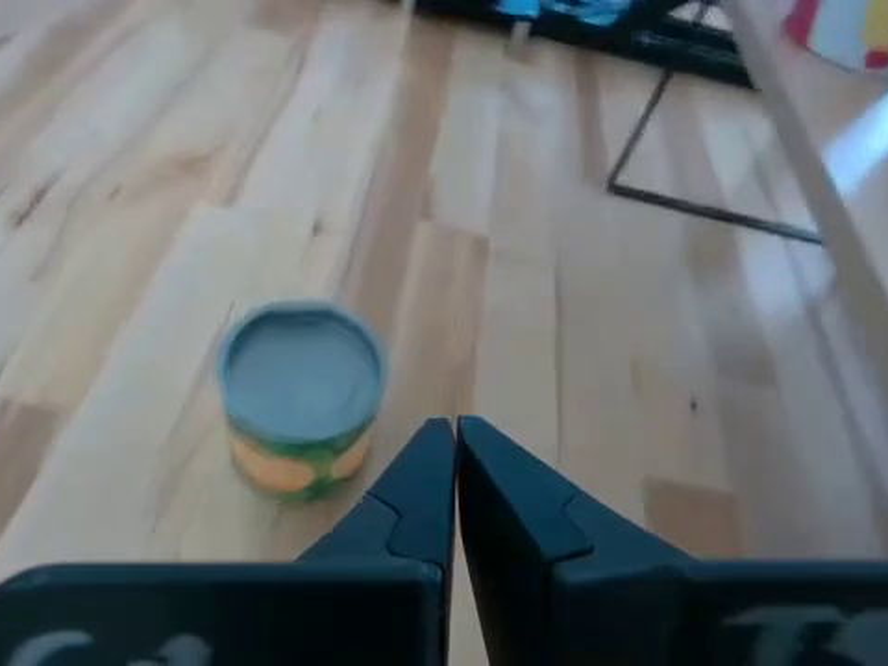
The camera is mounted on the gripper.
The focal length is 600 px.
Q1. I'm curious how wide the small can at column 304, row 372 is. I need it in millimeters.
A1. 59 mm

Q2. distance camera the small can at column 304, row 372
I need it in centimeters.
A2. 23 cm

